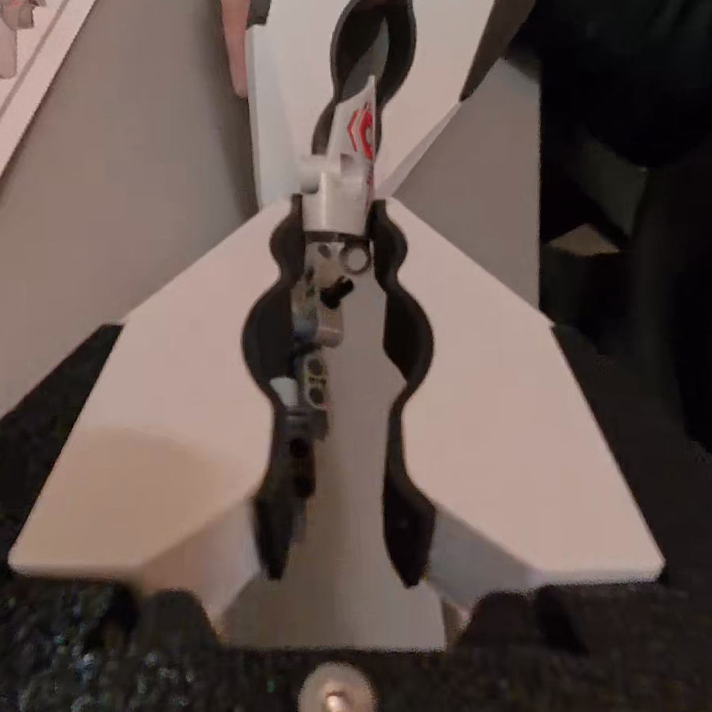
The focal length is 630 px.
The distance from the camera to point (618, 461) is 78 millimeters.
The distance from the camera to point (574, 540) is 71 millimeters.
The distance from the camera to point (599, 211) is 470 millimeters.
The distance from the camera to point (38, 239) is 154 millimeters.
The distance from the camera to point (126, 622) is 66 millimeters.
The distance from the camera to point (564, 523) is 72 millimeters.
